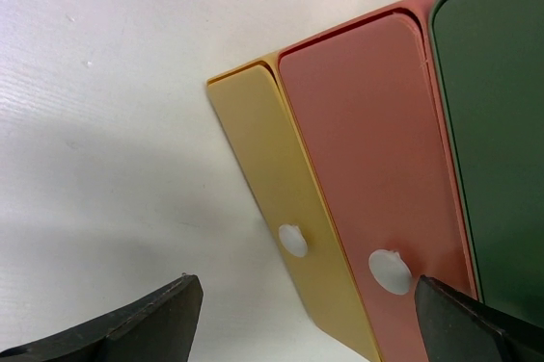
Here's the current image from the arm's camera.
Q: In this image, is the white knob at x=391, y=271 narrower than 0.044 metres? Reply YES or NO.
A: YES
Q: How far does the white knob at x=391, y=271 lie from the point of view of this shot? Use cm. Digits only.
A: 15
